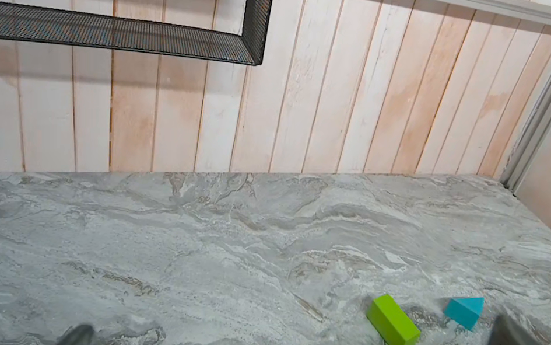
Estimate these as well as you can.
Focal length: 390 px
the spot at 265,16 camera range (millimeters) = 447
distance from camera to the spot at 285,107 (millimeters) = 690
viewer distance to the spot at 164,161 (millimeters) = 683
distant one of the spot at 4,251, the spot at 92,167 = spot at 92,167
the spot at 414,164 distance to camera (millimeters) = 847
